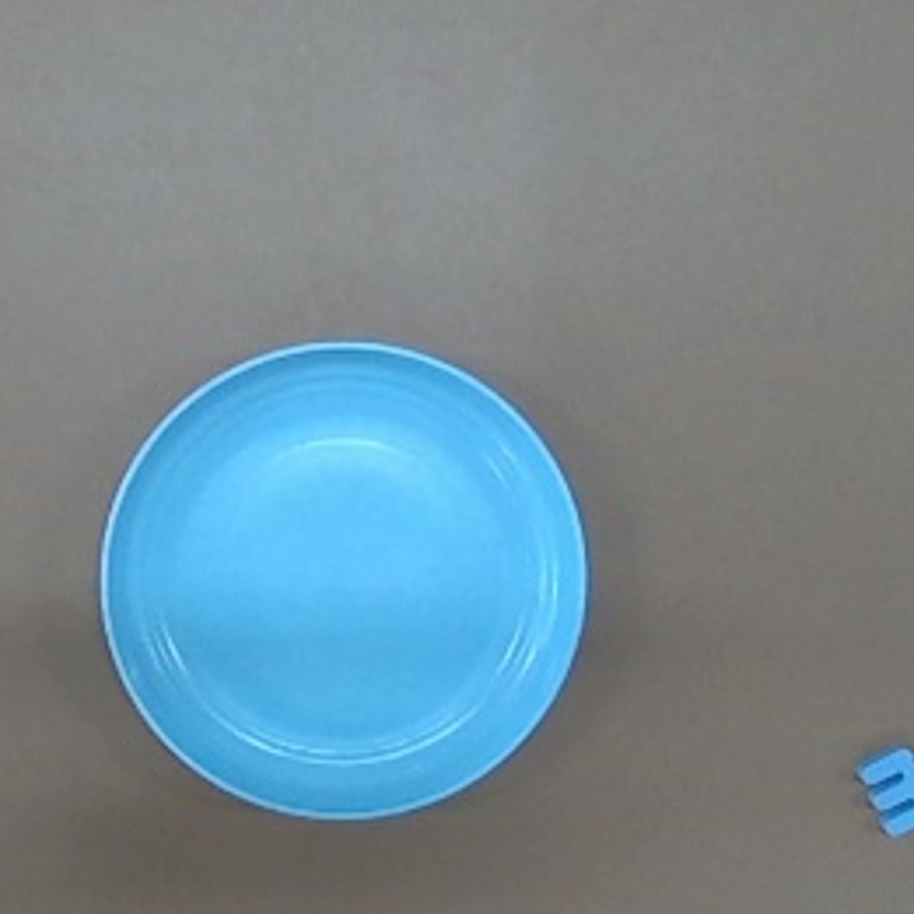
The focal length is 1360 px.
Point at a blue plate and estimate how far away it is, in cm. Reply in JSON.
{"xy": [341, 537], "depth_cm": 56.8}
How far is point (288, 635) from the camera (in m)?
0.575
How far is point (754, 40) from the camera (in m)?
0.535
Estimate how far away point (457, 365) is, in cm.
56.1
